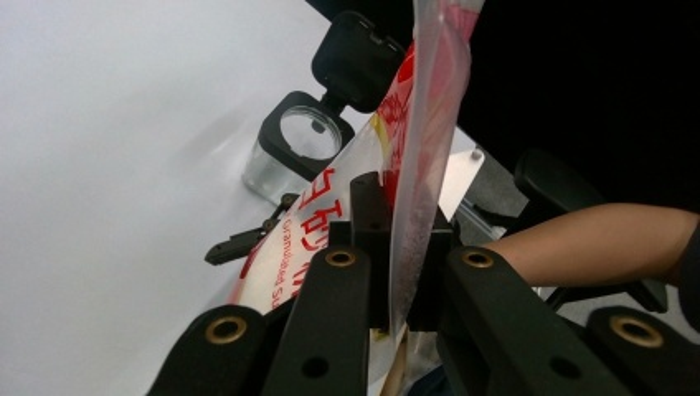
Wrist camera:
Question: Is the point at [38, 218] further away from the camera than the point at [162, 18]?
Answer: no

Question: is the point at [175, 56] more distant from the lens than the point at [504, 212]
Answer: no

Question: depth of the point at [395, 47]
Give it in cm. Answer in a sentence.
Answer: Measured from the camera, the point at [395, 47] is 28.9 centimeters away.

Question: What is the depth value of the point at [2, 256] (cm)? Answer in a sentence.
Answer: From the lens, the point at [2, 256] is about 24.1 centimeters away.

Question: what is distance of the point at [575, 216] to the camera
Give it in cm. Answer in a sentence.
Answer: The photo places the point at [575, 216] at a depth of 35.0 centimeters.

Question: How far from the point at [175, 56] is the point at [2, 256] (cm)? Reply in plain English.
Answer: Straight-line distance, the point at [2, 256] to the point at [175, 56]: 24.0 centimeters.

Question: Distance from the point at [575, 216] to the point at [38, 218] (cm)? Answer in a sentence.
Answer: The straight-line distance between the point at [38, 218] and the point at [575, 216] is 45.8 centimeters.

